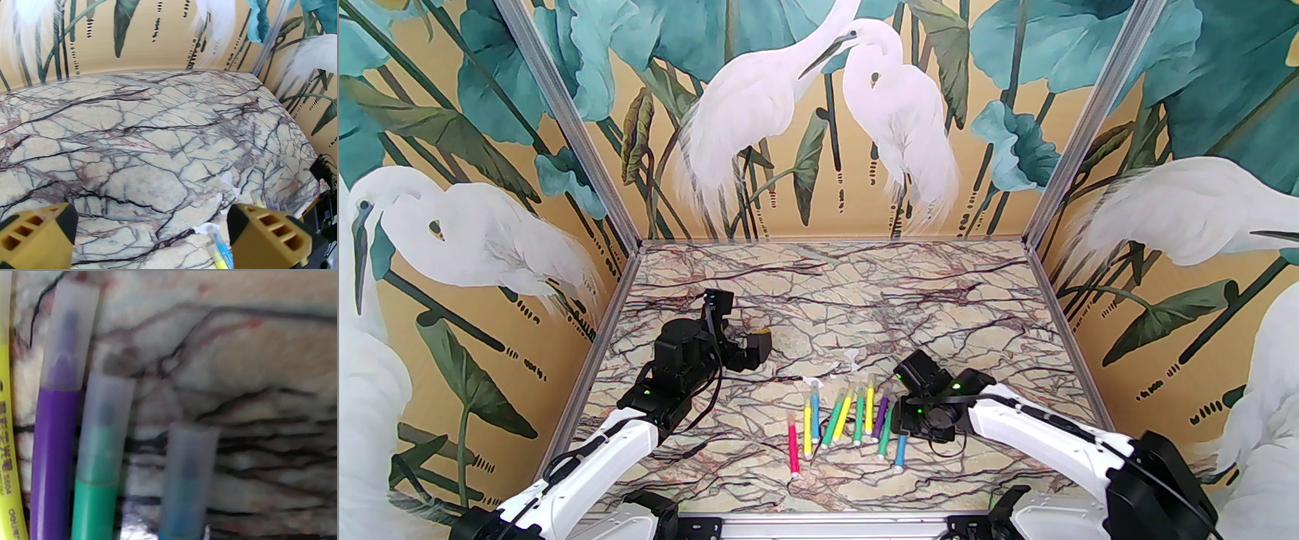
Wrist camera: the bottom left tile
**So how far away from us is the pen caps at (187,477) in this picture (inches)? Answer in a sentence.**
From where the picture was taken, the pen caps at (187,477) is about 4 in away.

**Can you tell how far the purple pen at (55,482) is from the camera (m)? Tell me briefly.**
The depth of the purple pen at (55,482) is 0.12 m.

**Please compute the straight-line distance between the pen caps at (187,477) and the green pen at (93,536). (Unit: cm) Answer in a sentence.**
A straight line from the pen caps at (187,477) to the green pen at (93,536) would be 4 cm long.

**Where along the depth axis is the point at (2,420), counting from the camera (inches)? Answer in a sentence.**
Seen from the camera, the point at (2,420) lies at a depth of 5 in.

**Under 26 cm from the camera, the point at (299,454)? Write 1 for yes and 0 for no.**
1

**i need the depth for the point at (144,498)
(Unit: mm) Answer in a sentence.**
In camera coordinates, the point at (144,498) has a depth of 123 mm.

